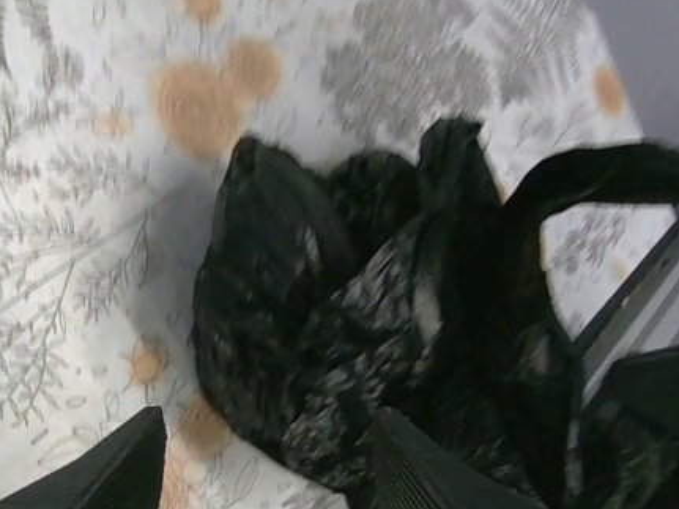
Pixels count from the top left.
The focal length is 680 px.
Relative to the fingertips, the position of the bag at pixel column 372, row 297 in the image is higher.
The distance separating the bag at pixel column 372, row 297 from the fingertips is 9.0 centimetres.
